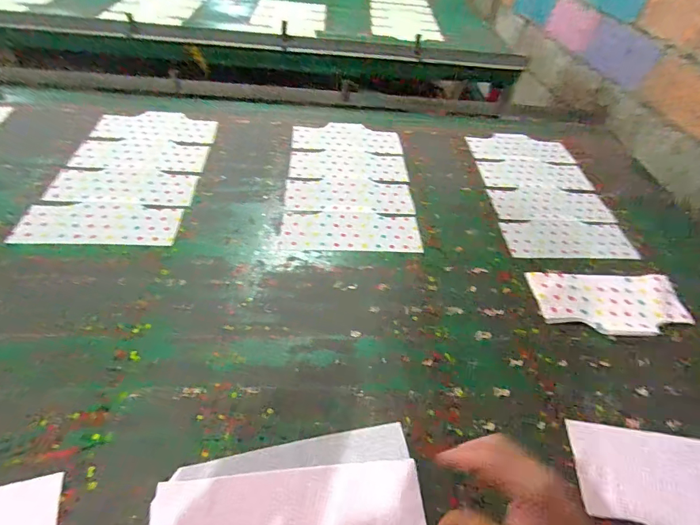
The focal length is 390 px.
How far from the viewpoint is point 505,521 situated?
1.085 ft

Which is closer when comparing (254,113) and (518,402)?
(518,402)

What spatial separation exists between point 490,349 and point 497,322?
0.210 feet

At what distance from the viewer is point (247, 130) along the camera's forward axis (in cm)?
106.0

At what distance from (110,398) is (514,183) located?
984 mm

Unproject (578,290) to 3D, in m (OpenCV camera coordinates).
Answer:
(0.448, 0.056, 0.761)

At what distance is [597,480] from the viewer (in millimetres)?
529

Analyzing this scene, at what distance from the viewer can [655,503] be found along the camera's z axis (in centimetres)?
50.9

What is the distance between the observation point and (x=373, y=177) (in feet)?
3.16

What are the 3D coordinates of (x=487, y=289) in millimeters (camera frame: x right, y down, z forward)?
(265, 52, 749)

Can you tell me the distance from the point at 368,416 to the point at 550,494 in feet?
0.89

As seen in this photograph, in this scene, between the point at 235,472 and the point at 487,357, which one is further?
the point at 487,357

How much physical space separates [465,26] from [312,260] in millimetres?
2056

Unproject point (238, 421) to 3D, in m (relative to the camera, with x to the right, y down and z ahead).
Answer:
(-0.156, 0.221, 0.540)

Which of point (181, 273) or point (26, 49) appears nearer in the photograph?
point (181, 273)

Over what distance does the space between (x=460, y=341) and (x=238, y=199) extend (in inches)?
21.61

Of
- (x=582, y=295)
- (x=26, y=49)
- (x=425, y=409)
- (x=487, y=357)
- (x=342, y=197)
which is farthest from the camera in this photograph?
(x=26, y=49)

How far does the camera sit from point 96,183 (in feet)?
2.78

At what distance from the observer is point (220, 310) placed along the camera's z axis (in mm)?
658

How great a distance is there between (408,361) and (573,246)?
51.5 centimetres

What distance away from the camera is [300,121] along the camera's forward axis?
3.809ft

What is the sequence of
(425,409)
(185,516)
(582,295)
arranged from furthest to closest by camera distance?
(582,295) → (425,409) → (185,516)

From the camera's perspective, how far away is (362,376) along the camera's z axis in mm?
598
